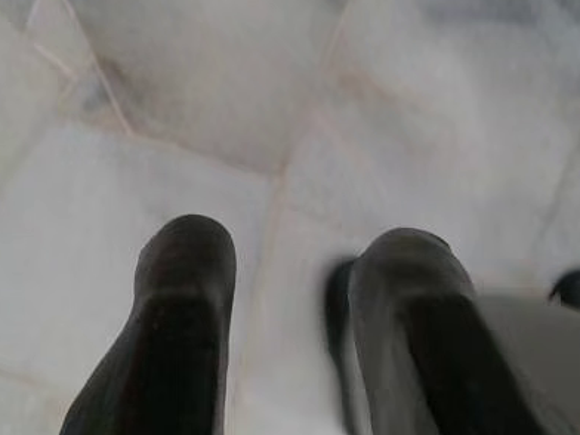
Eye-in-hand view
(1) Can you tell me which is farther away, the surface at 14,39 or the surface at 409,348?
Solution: the surface at 14,39
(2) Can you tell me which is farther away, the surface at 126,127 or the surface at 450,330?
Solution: the surface at 126,127
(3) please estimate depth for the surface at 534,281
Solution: approx. 63 cm
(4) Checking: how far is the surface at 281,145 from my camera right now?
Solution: approx. 63 cm
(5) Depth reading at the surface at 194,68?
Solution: approx. 63 cm
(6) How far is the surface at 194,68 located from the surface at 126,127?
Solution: approx. 10 cm
